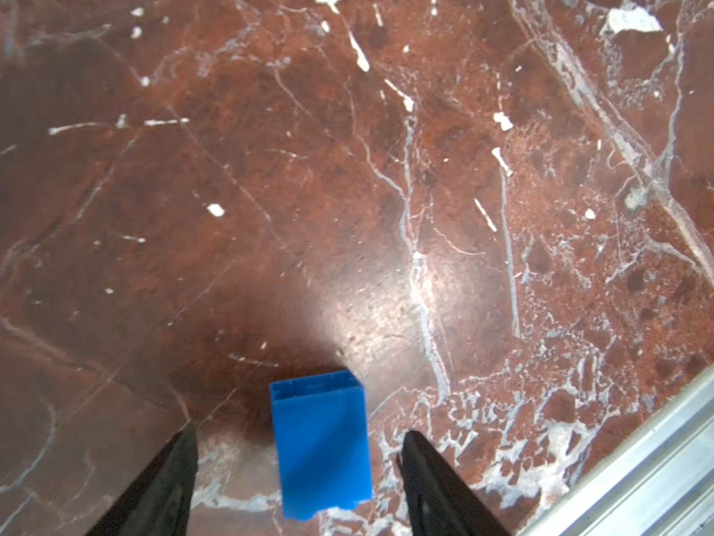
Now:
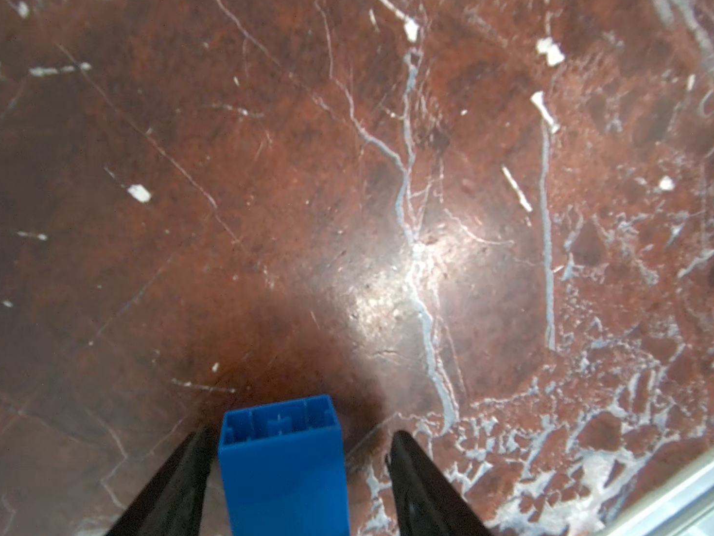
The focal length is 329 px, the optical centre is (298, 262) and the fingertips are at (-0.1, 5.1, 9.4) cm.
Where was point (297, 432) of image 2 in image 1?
[331, 391]
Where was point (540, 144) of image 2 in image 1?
[500, 184]
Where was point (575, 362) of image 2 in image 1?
[535, 347]
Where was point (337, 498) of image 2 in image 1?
[360, 450]
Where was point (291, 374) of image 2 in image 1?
[322, 353]
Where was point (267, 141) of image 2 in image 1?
[308, 175]
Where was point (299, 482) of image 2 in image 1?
[333, 431]
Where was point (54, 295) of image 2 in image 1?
[145, 285]
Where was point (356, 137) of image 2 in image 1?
[371, 175]
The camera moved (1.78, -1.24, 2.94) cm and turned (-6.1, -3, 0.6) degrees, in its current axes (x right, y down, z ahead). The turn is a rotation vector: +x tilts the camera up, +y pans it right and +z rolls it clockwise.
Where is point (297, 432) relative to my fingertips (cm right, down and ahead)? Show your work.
Same point in image 1: (331, 391)
Lens distortion: small
Corrected for the turn = (331, 391) rotated by (6.1, 3, -0.6) degrees = (348, 352)
Parallax in y = 352 − 432 = -80 px
Pixels from centre = 352 − 262 = 90 px
Depth = (focal length × move down − pixels from centre × move ahead) / parallax = (329 × (-1.24) − 90 × 2.94) / (-80) = (-407.96 − 264.6) / (-80) = -672.56 / (-80) = 8.4 cm
Right of the camera ≈ 0.0 cm
Down from the camera ≈ 4.1 cm
Offset = (right, down, depth) − fingertips = (0.0, 4.1, 8.4) − (-0.1, 5.1, 9.4) = (0.1, -1.0, -1.0) cm
Would closing now pinch that exact spot? maybe
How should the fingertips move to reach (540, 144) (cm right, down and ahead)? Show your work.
Same point in image 1: (500, 184)
Lens distortion: small
Corrected for the turn = (500, 184) rotated by (6.1, 3, -0.6) degrees = (531, 140)
Parallax in x = 531 − 540 = -9 px, too small to triangulate
Depth by eye ≈ 9.5 cm
Right of the camera ≈ 7.0 cm
Down from the camera ≈ -3.2 cm
Offset = (right, down, depth) − fingertips = (7.0, -3.2, 9.5) − (-0.1, 5.1, 9.4) = (7.1, -8.3, 0.1) cm
Would closing now pinch that exact spot? no
